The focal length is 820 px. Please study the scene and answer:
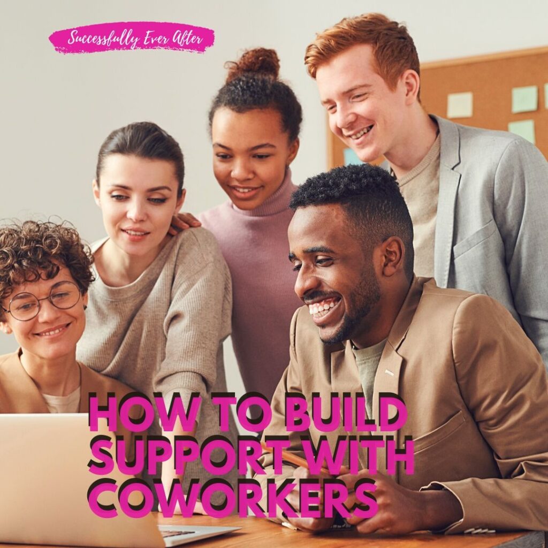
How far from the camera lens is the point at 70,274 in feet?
6.45

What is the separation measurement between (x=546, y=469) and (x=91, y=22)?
2.95m

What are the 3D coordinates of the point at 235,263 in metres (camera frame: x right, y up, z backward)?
(-0.11, 0.03, -2.34)

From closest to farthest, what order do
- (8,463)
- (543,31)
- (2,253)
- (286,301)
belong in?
(8,463), (2,253), (286,301), (543,31)

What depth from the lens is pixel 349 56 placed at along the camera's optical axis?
196 cm

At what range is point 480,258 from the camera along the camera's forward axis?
1.86 m

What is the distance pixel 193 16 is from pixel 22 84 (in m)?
0.84

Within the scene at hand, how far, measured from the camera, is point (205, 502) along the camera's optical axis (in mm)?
1727

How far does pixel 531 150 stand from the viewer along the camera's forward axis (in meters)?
1.90

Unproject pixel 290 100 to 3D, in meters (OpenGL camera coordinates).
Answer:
(0.05, 0.49, -2.31)

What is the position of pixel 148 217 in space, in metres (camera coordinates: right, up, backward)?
(-0.31, 0.14, -2.04)

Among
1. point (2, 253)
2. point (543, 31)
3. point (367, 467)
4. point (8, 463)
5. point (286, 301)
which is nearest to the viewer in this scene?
point (8, 463)

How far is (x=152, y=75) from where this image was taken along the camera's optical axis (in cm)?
366

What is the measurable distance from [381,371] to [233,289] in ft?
3.09

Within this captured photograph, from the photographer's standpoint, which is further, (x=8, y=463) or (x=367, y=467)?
(x=367, y=467)

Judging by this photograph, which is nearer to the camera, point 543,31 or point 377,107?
point 377,107

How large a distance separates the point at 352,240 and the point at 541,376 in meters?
0.40

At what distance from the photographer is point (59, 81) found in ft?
11.4

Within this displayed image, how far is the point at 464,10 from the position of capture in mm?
3262

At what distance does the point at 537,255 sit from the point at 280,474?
0.80 meters

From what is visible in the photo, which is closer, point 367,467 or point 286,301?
point 367,467

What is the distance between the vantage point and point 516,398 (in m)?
1.33

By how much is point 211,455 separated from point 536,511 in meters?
1.09
